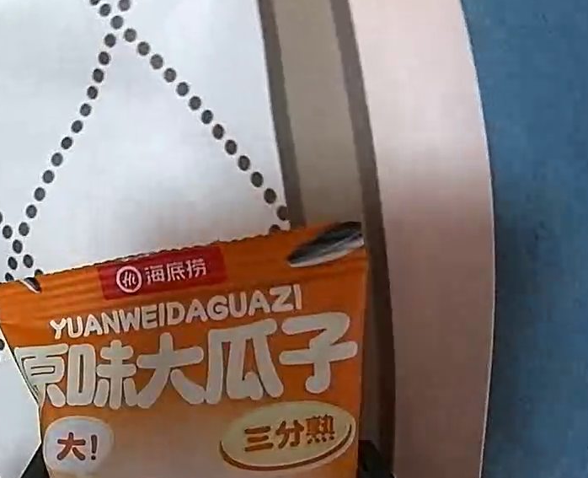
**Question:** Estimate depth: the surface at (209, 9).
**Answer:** 11.6 cm

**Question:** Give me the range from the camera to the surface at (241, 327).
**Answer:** 9.0 cm

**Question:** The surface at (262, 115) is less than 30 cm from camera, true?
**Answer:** yep

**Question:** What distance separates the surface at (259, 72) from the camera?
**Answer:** 11.6 cm

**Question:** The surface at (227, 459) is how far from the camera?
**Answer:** 8.7 cm

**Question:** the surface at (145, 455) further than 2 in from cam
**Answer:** yep

